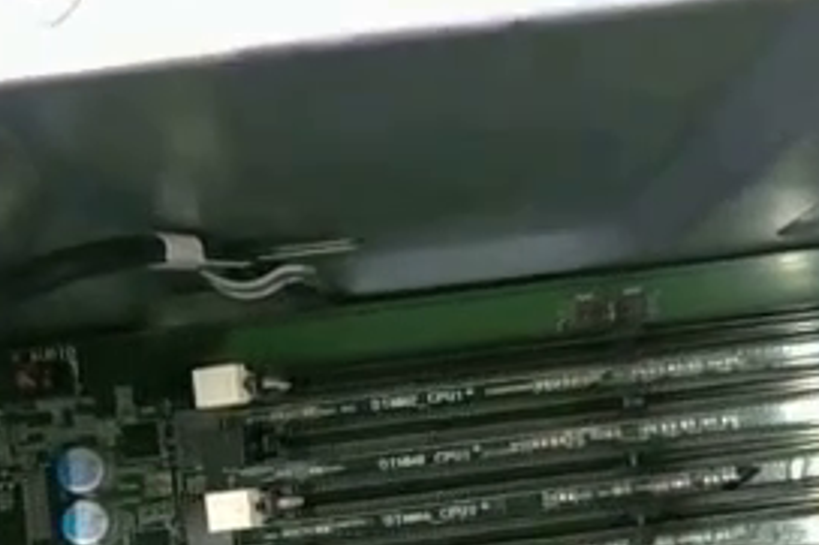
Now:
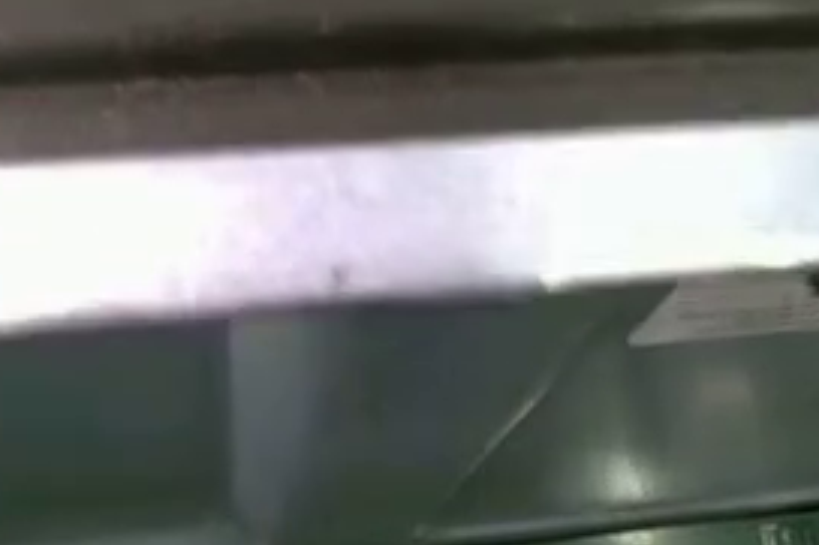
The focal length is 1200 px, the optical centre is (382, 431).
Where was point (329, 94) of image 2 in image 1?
out of view
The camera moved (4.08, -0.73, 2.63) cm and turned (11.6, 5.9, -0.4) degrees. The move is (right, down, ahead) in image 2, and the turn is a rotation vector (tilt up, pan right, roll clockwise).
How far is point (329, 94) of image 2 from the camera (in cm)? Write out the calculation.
Match in image 1: out of view, so can't triangulate
Depth: about 4.8 cm
